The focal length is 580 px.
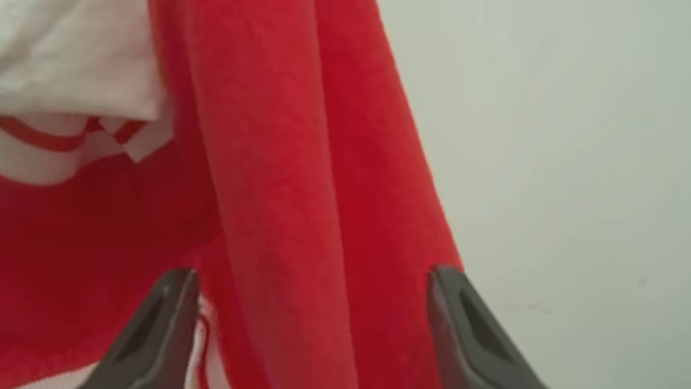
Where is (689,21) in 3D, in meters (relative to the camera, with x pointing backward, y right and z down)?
(-0.482, 0.282, -0.140)

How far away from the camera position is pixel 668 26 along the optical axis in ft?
1.606

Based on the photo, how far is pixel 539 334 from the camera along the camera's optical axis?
24.71 inches

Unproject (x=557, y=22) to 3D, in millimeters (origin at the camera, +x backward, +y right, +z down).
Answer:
(-527, 189, -151)

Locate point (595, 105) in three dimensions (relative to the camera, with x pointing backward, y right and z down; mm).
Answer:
(-533, 229, -81)

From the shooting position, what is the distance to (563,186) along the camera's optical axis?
56.7 cm

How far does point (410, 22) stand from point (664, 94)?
243 millimetres

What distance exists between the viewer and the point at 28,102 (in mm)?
111

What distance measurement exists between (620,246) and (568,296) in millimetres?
77

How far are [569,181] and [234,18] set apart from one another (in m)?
0.517

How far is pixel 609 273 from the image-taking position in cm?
57.2

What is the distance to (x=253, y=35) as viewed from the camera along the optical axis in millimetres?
107

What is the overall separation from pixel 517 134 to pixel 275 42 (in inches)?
19.73

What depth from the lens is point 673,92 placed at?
50.1 centimetres

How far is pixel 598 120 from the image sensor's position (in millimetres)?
535

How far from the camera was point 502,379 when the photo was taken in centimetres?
8.0

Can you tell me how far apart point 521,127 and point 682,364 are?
298 mm
